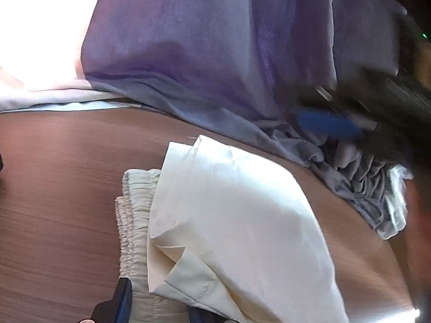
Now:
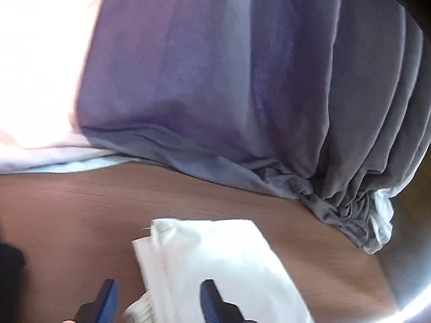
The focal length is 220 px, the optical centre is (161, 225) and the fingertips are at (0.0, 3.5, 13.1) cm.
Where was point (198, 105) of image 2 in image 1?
[196, 47]
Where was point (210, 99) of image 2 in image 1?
[207, 42]
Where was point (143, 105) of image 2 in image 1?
[142, 47]
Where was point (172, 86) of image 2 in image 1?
[169, 27]
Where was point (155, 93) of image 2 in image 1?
[153, 34]
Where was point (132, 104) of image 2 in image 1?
[132, 46]
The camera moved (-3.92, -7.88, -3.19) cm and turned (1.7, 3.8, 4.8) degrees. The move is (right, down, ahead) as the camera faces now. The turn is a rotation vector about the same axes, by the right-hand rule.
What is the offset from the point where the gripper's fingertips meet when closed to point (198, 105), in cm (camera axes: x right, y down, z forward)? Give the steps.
In image 1: (196, 47)
Lens distortion: too large to triangulate
Estimated depth: about 27.6 cm
Right of the camera: about 5.4 cm
Down from the camera: about -17.1 cm
Offset = (right, down, depth) - fingertips = (5.4, -17.1, 27.6) - (0.0, 3.5, 13.1) = (5.4, -20.6, 14.5) cm
Between the fingers? no
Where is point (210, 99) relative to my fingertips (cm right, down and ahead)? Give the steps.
In image 1: (207, 42)
Lens distortion: too large to triangulate
Estimated depth: about 26.7 cm
Right of the camera: about 7.0 cm
Down from the camera: about -17.6 cm
Offset = (right, down, depth) - fingertips = (7.0, -17.6, 26.7) - (0.0, 3.5, 13.1) = (7.0, -21.1, 13.6) cm
Between the fingers? no
